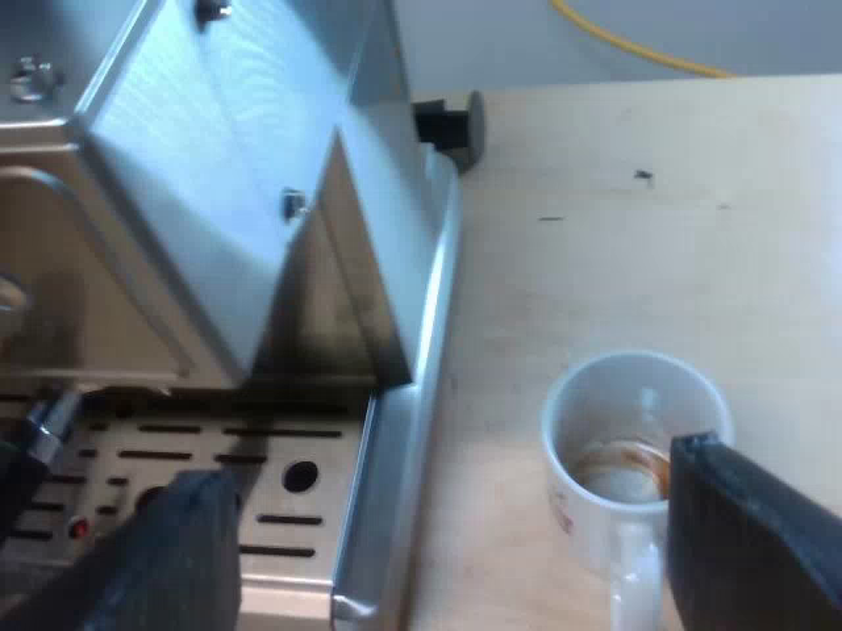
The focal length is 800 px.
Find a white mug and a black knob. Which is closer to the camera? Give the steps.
White mug: at (619, 395), depth ~ 40.1 cm
Black knob: at (450, 124), depth ~ 58.3 cm
Comparison: 40.1 < 58.3
Closer: white mug
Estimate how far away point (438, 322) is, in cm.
47.5
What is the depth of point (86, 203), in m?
0.176
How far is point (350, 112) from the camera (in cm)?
33.0
